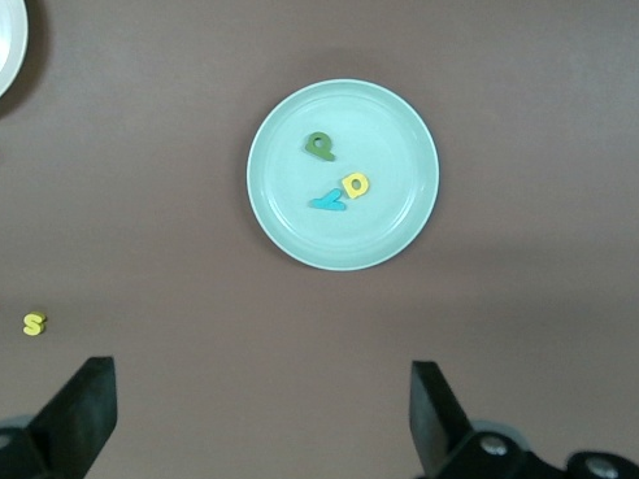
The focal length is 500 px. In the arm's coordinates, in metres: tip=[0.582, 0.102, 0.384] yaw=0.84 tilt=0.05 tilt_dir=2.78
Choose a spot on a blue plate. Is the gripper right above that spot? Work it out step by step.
Blue plate: at (379, 140)
Where the gripper would land: (294, 221)
Offset right in the image ~ 0.092 m
Offset up in the image ~ 0.084 m
Image right, in the arm's axes = (cos(yaw), sin(yaw)) = (cos(0.84), sin(0.84)) = (0.667, 0.745)
Image up, in the arm's axes = (-sin(yaw), cos(yaw)) = (-0.745, 0.667)
Move = offset right * image right + offset up * image up = 0.092 * (0.667, 0.745) + 0.084 * (-0.745, 0.667) = (-0.001, 0.125) m
Goal = tip + move = (0.582, 0.102) + (-0.001, 0.125) = (0.581, 0.227) m
Distance to move = sqrt((-0.001)**2 + 0.125**2) = 0.125 m
Lined up (within 0.02 m)? 0.125 >= 0.02, so no
